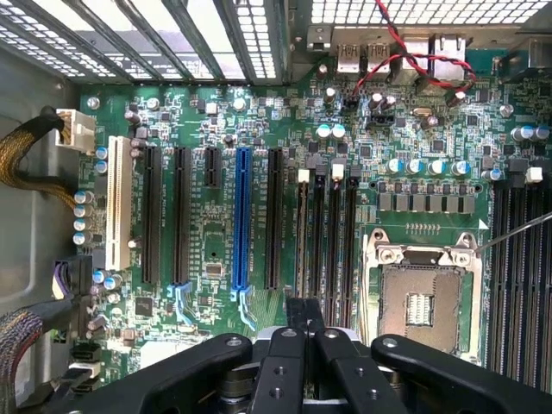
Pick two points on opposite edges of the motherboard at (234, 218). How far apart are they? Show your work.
Real span ≈ 27.1 cm
Edges: (75, 226), (493, 207)
Span in pixels = √((493 − 75)² + (226 − 207)²) = 418 px
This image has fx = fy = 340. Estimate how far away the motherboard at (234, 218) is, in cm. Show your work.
Distance = focal length × real span / span in pixels = 340 × 27.1 / 418 = 22.0 cm
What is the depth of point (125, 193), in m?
0.220
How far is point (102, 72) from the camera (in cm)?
20.9
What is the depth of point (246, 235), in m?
0.216
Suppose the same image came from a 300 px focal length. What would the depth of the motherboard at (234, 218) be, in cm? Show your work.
Distance = focal length × real span / span in pixels = 300 × 27.1 / 418 = 19.4 cm
